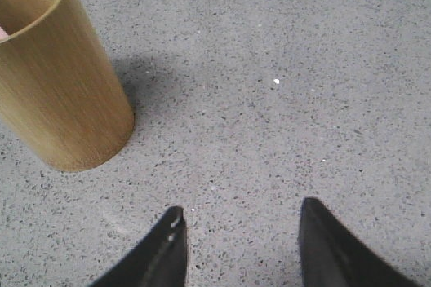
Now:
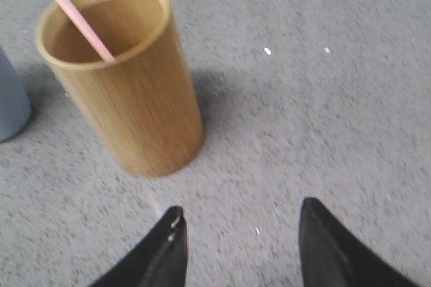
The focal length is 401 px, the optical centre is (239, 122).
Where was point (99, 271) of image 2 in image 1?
[25, 272]
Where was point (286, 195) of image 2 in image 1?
[221, 171]
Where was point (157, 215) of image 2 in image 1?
[86, 208]
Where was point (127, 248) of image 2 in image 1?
[56, 245]
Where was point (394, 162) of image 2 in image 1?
[328, 128]
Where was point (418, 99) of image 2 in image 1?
[349, 65]
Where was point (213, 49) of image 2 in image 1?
[142, 34]
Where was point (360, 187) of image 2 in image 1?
[296, 155]
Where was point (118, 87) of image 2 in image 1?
[12, 68]
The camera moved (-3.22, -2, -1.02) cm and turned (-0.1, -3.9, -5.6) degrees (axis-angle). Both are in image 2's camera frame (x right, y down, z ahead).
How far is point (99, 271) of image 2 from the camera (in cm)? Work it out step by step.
Match in image 1: (25, 272)
Lens distortion: small
Without the rotation = (25, 272) rotated by (0.1, 3.9, 5.6) degrees = (46, 247)
Shift in x = 46 - 99 = -53 px
Pixels from centre = 46 - 239 = -193 px
Depth = (focal length * move right - pixels from centre * move ahead) / shift = (401 * (-3.22) - (-193) * (-1.02)) / (-53) = (-1291.22 - 196.86) / (-53) = -1488.08 / (-53) = 28.1 cm
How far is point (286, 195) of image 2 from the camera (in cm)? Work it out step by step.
Match in image 1: (221, 171)
Lens distortion: small
Without the rotation = (221, 171) rotated by (0.1, 3.9, 5.6) degrees = (244, 170)
Shift in x = 244 - 286 = -42 px
Pixels from centre = 244 - 239 = 5 px
Depth = (focal length * move right - pixels from centre * move ahead) / shift = (401 * (-3.22) - 5 * (-1.02)) / (-42) = (-1291.22 - (-5.1)) / (-42) = -1286.12 / (-42) = 30.6 cm
